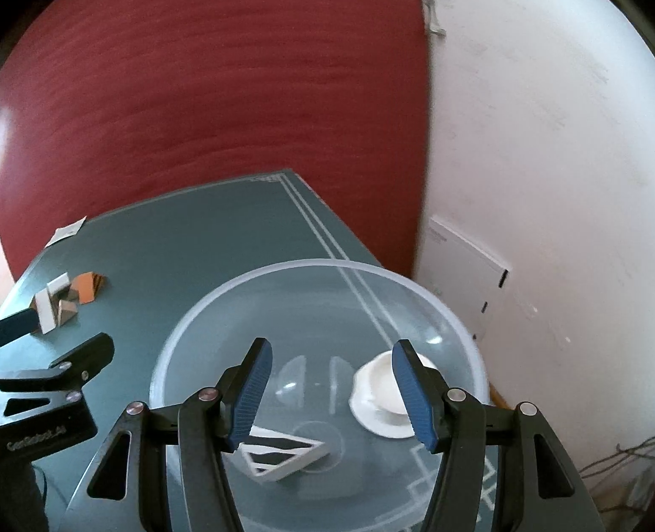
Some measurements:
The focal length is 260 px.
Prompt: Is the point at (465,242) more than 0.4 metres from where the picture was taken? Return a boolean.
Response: True

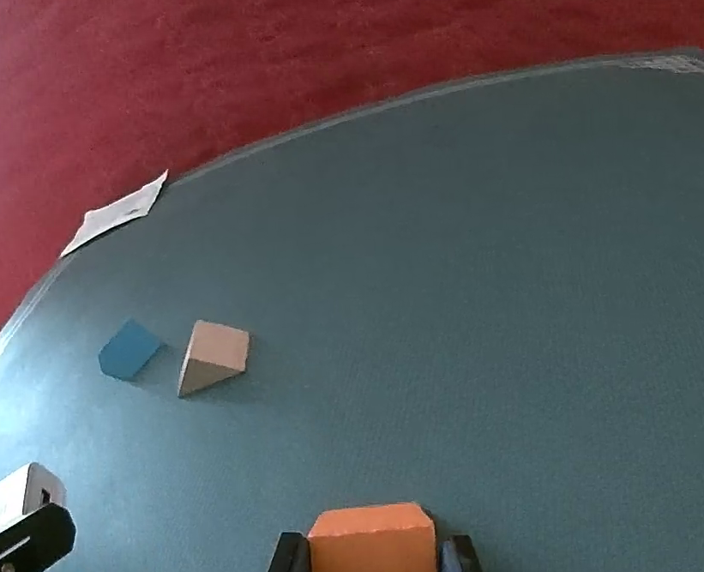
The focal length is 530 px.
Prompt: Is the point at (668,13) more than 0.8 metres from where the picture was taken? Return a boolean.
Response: False

